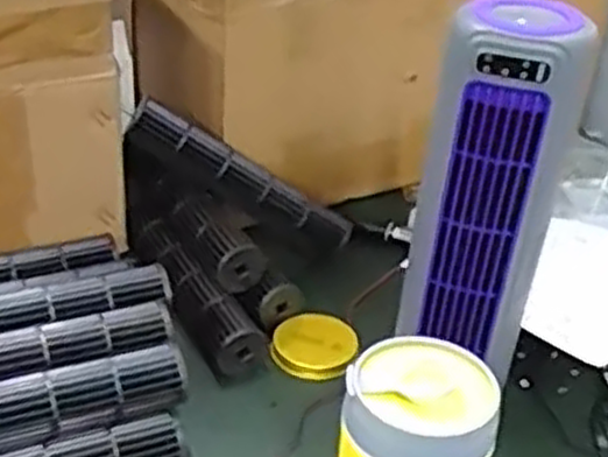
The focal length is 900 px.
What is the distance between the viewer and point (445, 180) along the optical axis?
0.588 m

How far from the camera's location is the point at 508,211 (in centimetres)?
58.6

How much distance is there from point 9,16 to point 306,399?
1.239 ft

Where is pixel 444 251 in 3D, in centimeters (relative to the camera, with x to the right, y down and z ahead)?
(9.4, 1.6, 61.0)

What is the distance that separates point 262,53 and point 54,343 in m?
0.353

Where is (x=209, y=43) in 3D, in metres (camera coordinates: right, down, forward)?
(-0.091, -0.175, 0.866)

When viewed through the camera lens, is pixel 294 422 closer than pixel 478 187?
No

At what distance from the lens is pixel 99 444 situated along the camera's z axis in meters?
0.605

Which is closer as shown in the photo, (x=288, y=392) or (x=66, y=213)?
(x=288, y=392)

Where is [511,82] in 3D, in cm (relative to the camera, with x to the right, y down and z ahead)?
(12.0, -8.4, 53.7)

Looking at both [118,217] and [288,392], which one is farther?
[118,217]

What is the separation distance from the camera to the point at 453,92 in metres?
0.568

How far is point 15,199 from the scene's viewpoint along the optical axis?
0.793 metres

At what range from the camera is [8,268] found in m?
0.771

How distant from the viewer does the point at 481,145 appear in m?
0.566

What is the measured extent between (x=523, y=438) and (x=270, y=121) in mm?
405

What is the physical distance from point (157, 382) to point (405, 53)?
0.440 m

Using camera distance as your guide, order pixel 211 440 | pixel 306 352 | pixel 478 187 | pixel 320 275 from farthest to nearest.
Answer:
1. pixel 320 275
2. pixel 306 352
3. pixel 211 440
4. pixel 478 187

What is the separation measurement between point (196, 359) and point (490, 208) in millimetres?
274

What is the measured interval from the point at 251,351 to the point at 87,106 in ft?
0.839

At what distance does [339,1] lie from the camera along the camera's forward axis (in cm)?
83.7

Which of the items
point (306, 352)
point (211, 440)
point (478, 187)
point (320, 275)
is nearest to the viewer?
point (478, 187)

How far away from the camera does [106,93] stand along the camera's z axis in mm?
781
